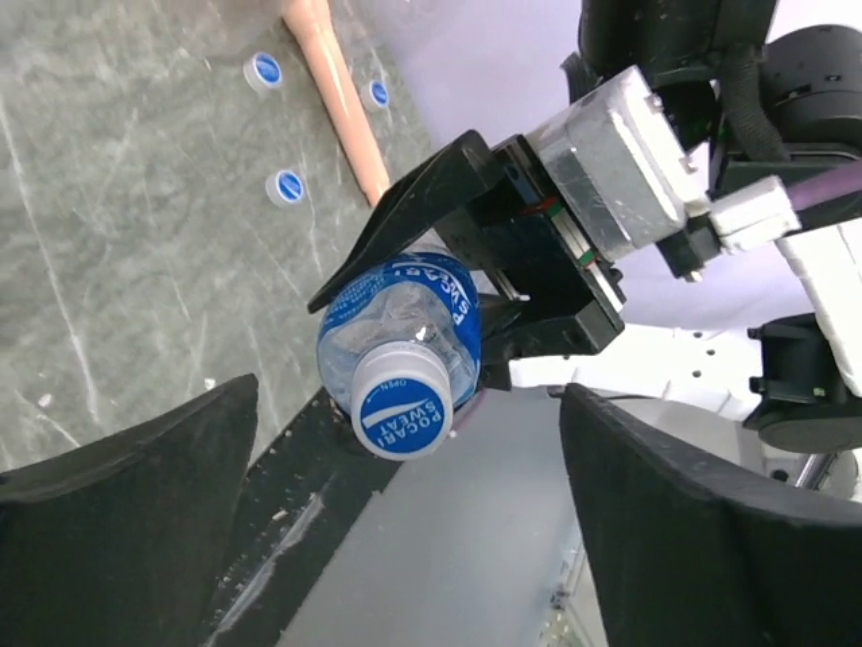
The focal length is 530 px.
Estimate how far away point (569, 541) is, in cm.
82.2
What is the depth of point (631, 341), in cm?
43.2
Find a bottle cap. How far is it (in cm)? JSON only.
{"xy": [261, 70], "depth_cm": 46.1}
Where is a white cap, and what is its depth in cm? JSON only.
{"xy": [402, 394], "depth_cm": 14.8}
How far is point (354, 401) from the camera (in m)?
0.15
